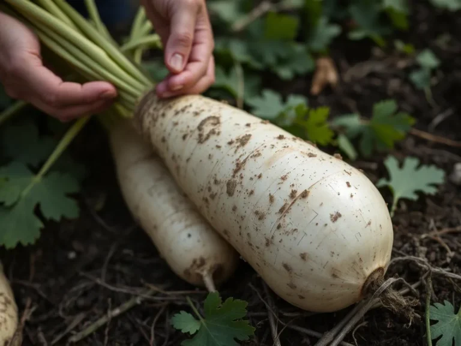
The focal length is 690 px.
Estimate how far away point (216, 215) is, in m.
0.532
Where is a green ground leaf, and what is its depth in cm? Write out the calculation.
Position in the image: (377, 127)
Opposite edges: (334, 126), (415, 121)
Size in pixels = sqrt((415 - 334)^2 + (126 - 121)^2) = 81 px
Actual size ≈ 7.5 cm
Depth = focal length * actual size / size in pixels = 690 * 7.5 / 81 = 63.9 cm
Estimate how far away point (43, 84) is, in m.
0.552
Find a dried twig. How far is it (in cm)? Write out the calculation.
Position in the image: (110, 316)
Opposite edges: (68, 342), (155, 290)
Size in pixels = sqrt((155 - 68)^2 + (342 - 290)^2) = 101 px
Actual size ≈ 8.2 cm
Depth = focal length * actual size / size in pixels = 690 * 8.2 / 101 = 56.0 cm
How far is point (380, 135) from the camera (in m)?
0.633
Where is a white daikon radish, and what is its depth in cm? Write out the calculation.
Position in the image: (275, 199)
Opposite edges: (143, 98), (380, 281)
Size in pixels = sqrt((380 - 143)^2 + (281 - 98)^2) = 299 px
Actual size ≈ 21.7 cm
Depth = focal length * actual size / size in pixels = 690 * 21.7 / 299 = 50.1 cm
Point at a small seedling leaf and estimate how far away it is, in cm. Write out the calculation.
Position in the image: (410, 179)
Opposite edges: (377, 181), (444, 178)
Size in pixels = sqrt((444 - 377)^2 + (181 - 178)^2) = 67 px
Actual size ≈ 5.8 cm
Depth = focal length * actual size / size in pixels = 690 * 5.8 / 67 = 59.7 cm
